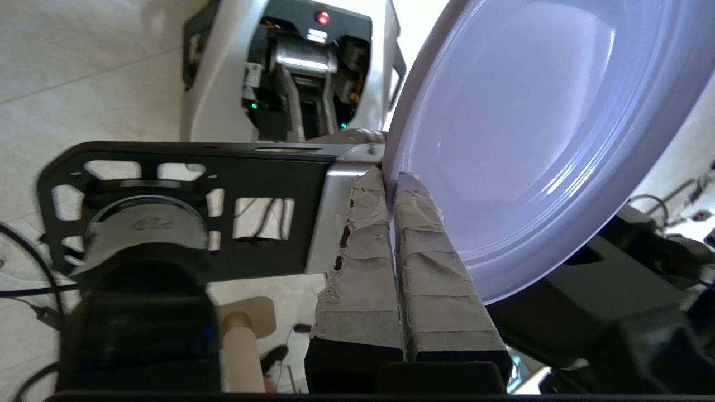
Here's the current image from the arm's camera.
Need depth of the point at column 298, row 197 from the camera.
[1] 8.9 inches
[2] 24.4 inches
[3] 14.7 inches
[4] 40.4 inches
3
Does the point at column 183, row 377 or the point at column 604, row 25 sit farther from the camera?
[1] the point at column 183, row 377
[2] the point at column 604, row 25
1
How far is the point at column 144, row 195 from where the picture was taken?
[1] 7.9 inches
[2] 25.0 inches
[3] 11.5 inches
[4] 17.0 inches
3
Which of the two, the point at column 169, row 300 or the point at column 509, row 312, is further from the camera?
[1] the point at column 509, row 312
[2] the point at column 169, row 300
1
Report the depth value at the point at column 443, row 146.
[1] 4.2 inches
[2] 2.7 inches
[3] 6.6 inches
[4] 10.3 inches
3
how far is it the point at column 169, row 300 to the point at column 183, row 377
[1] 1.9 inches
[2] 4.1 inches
1
